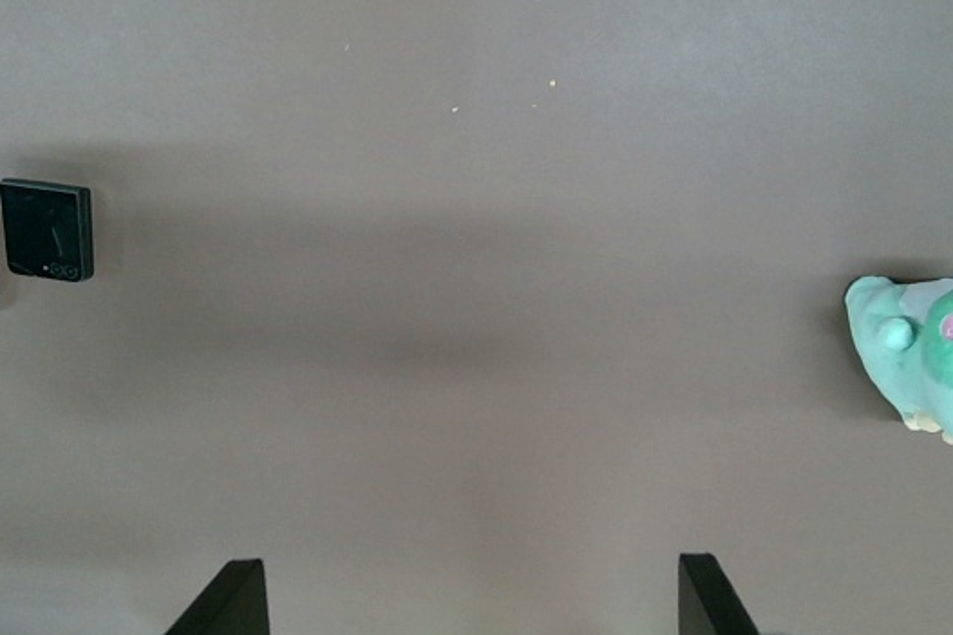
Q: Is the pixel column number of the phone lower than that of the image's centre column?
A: yes
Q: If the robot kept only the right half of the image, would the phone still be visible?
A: no
